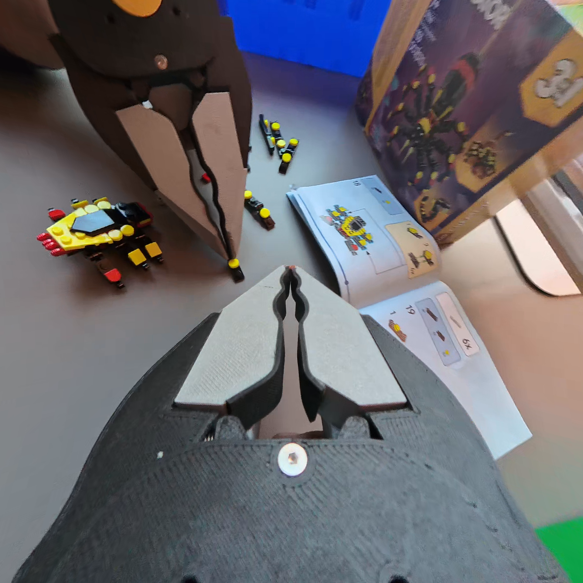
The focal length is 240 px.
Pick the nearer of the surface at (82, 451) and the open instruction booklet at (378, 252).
the surface at (82, 451)

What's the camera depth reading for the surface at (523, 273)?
24.3 cm

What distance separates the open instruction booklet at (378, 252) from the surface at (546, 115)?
11.4 cm

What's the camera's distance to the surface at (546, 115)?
13.1 cm

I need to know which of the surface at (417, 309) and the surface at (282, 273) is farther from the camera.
the surface at (417, 309)

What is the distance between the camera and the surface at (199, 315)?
17.9 cm

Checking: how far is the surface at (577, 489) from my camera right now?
17.7 cm

